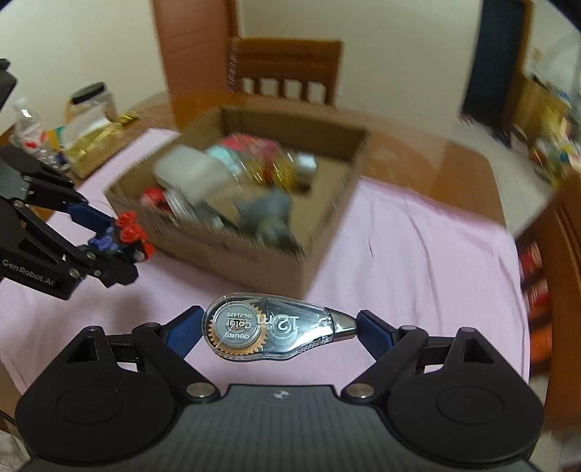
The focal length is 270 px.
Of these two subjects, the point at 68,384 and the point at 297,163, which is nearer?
the point at 68,384

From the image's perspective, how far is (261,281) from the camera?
0.247 metres

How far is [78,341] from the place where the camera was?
0.070 m

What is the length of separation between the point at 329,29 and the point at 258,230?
1995 millimetres

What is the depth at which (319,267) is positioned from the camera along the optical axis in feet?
0.938

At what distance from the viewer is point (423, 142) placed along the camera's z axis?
0.463 meters

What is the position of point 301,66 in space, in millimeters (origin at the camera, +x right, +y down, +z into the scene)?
(65, -571, 705)

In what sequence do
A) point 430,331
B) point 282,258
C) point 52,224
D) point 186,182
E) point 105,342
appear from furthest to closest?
point 52,224
point 186,182
point 430,331
point 282,258
point 105,342

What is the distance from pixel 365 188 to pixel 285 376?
0.892 ft

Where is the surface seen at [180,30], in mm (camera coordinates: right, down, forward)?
(-675, -1475, 1279)

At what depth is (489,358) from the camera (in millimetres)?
63

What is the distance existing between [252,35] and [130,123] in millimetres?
1811

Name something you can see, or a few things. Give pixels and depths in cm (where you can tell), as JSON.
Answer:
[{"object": "gold packet", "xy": [94, 142], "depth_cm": 42.0}, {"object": "box", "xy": [261, 251], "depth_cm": 21.1}, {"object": "clear correction tape dispenser", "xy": [269, 329]}, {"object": "pink cloth", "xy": [418, 254], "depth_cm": 28.9}]

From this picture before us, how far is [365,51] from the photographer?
1.473 metres

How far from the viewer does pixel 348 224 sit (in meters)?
0.323

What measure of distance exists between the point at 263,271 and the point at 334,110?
18.65 inches

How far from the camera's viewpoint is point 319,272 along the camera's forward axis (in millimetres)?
283
